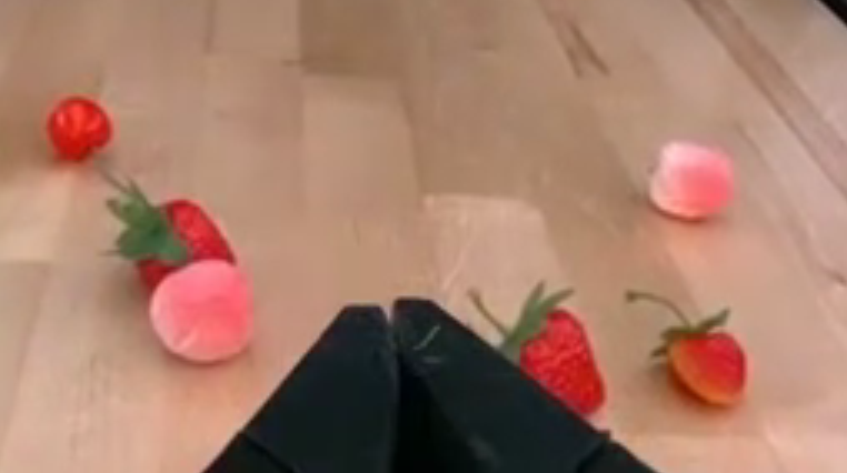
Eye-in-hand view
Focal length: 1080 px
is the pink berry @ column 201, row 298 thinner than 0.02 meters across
no
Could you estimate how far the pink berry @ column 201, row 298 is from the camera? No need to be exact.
around 34 centimeters
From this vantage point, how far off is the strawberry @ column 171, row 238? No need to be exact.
around 37 centimeters
